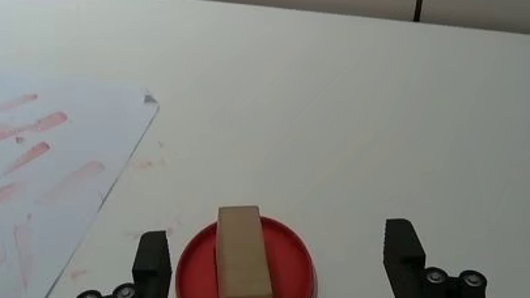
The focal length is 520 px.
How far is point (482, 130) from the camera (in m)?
0.326
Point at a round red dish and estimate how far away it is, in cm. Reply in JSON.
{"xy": [293, 289], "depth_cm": 24.3}
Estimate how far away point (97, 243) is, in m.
0.271
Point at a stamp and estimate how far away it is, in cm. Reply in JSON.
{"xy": [242, 268], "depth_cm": 21.4}
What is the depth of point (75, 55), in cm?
38.9
